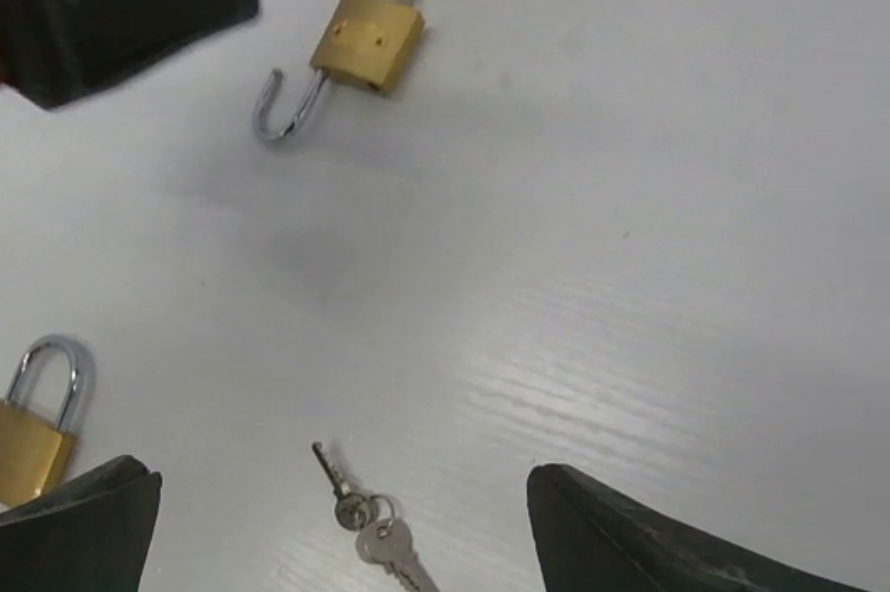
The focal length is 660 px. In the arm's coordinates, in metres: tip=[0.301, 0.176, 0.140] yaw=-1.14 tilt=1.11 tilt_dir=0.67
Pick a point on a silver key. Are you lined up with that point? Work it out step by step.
Silver key: at (385, 540)
Spot straight below the gripper: (484, 490)
Error right in the image: about -0.041 m
Error up in the image: about -0.021 m
Image right, in the arm's axes = (cos(yaw), sin(yaw)) = (cos(-1.14), sin(-1.14)) = (0.418, -0.909)
Image up, in the arm's axes = (-sin(yaw), cos(yaw)) = (0.909, 0.418)
Move = error right * image right + error up * image up = -0.041 * (0.418, -0.909) + (-0.021) * (0.909, 0.418) = (-0.036, 0.028) m
Goal = tip + move = (0.301, 0.176) + (-0.036, 0.028) = (0.265, 0.204) m
Distance to move = sqrt((-0.036)^2 + 0.028^2) = 0.046 m
Lined up (within 0.02 m)? 0.046 >= 0.02, so no
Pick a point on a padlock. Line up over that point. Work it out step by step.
Padlock: at (22, 452)
Spot straight below the gripper: (484, 490)
Error right in the image: about -0.259 m
Error up in the image: about 0.022 m
Image right, in the arm's axes = (cos(yaw), sin(yaw)) = (cos(-1.14), sin(-1.14)) = (0.418, -0.909)
Image up, in the arm's axes = (-sin(yaw), cos(yaw)) = (0.909, 0.418)
Move = error right * image right + error up * image up = -0.259 * (0.418, -0.909) + 0.022 * (0.909, 0.418) = (-0.088, 0.245) m
Goal = tip + move = (0.301, 0.176) + (-0.088, 0.245) = (0.213, 0.421) m
Distance to move = sqrt((-0.088)^2 + 0.245^2) = 0.260 m
Lined up to begin with (within 0.02 m)? 0.260 >= 0.02, so no
